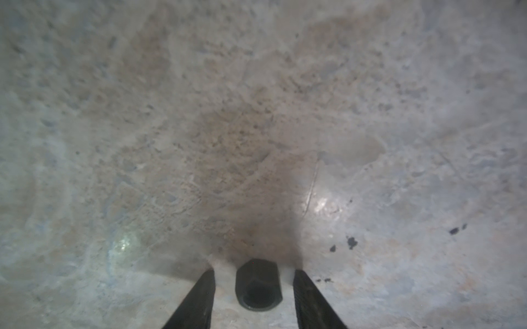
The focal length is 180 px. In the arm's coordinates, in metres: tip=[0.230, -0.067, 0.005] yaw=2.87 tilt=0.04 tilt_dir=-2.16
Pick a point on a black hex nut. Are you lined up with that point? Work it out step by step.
Black hex nut: pixel (258, 291)
Going straight down, the gripper lands at: (252, 281)
Offset right in the image ≈ 0.003 m
Offset up in the image ≈ 0.006 m (as if seen from straight overhead; perspective puts the point's pixel below the landing spot)
Image right, in the arm's axes = (cos(yaw), sin(yaw)) = (cos(2.87), sin(2.87)) = (-0.963, 0.268)
Image up, in the arm's axes = (-sin(yaw), cos(yaw)) = (-0.268, -0.963)
Move = offset right * image right + offset up * image up = 0.003 * (-0.963, 0.268) + 0.006 * (-0.268, -0.963) = (-0.004, -0.005) m
New position = tip + move = (0.230, -0.067) + (-0.004, -0.005) = (0.226, -0.072) m
Distance to move = sqrt((-0.004)^2 + (-0.005)^2) = 0.006 m
Lined up (within 0.02 m)? 0.006 < 0.02, so yes
